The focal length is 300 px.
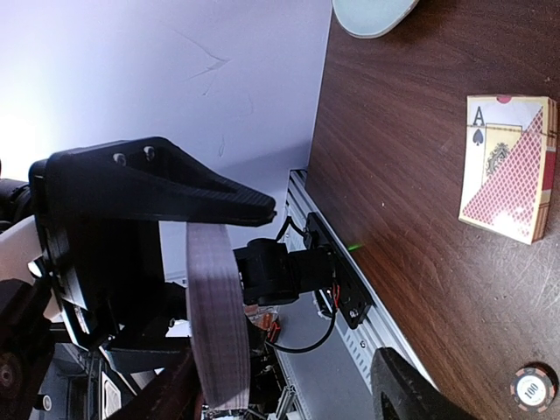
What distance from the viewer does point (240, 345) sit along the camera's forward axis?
0.078 m

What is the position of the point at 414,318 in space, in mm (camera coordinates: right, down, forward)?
(136, 115, 277)

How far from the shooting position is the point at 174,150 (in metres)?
0.130

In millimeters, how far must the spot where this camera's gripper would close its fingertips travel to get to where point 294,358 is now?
658

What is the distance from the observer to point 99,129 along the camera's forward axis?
42.4 centimetres

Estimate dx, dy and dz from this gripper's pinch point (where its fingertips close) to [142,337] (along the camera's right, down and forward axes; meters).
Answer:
(-0.070, 0.007, 0.030)

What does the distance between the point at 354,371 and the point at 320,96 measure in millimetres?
421

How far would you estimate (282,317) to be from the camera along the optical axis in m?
0.729

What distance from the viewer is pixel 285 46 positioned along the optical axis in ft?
1.402

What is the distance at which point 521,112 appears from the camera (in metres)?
0.135

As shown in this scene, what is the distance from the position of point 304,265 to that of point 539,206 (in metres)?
0.310

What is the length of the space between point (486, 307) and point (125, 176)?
25.3 centimetres

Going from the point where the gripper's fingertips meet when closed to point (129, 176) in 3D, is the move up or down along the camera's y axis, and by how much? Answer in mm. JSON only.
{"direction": "up", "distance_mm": 65}

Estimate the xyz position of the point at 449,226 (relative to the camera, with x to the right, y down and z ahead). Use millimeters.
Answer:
(143, 16, 230)

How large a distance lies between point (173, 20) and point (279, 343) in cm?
79.8

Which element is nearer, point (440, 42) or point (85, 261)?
point (85, 261)

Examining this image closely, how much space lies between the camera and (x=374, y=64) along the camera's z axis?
11.84 inches

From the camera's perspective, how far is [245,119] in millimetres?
492

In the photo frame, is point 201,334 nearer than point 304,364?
Yes

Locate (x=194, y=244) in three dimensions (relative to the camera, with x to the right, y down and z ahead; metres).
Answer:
(-0.027, 0.011, 0.086)

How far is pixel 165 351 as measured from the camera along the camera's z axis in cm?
11.8

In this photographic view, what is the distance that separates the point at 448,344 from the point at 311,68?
17.36 inches

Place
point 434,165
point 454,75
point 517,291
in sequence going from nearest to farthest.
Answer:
point 517,291 → point 454,75 → point 434,165

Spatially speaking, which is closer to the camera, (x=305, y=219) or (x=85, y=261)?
(x=85, y=261)

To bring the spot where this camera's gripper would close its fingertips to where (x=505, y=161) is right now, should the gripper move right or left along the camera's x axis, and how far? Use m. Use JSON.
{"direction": "right", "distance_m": 0.140}

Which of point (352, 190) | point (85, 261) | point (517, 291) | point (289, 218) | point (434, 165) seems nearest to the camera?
point (85, 261)

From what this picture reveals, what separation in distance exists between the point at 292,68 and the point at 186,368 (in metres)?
0.470
